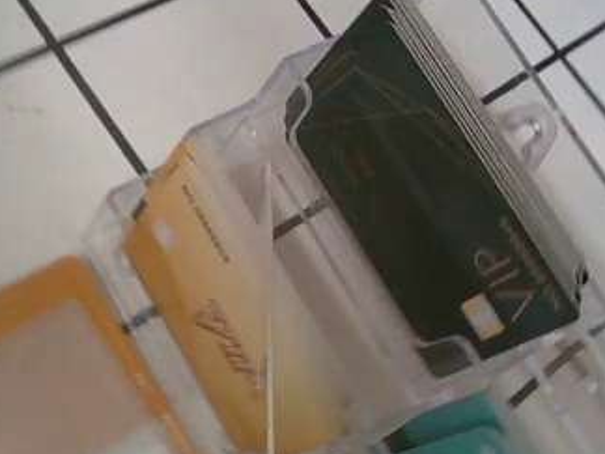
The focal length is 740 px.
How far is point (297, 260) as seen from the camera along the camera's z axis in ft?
0.675

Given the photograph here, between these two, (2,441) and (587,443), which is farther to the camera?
(587,443)

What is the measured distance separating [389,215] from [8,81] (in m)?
0.142

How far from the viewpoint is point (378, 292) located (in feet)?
0.678

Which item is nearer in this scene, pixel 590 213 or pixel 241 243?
pixel 241 243

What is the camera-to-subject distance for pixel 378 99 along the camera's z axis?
0.190 m

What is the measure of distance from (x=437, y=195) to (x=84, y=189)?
0.121 meters

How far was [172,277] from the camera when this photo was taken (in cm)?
22.1

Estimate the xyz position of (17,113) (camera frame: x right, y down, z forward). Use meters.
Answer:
(-0.096, -0.039, 0.246)

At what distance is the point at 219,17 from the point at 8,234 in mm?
119

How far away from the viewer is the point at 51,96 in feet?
0.826

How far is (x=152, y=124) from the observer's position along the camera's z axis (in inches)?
10.29

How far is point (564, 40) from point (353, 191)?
0.650 feet

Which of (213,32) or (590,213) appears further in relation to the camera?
(590,213)

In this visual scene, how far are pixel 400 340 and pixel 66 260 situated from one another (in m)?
0.105

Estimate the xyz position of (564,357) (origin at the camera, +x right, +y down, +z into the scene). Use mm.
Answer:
(100, 50, 285)

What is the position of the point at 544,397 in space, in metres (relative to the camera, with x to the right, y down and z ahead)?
(0.089, 0.063, 0.276)

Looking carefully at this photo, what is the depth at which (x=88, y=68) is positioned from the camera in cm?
26.1

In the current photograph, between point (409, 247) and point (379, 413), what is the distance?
0.046m

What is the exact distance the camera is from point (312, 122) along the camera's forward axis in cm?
20.4

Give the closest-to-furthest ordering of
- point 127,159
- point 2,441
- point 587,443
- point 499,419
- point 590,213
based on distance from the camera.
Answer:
point 499,419
point 2,441
point 127,159
point 587,443
point 590,213

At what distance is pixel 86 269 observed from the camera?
0.743 feet

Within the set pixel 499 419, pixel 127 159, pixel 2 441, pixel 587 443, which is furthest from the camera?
pixel 587 443
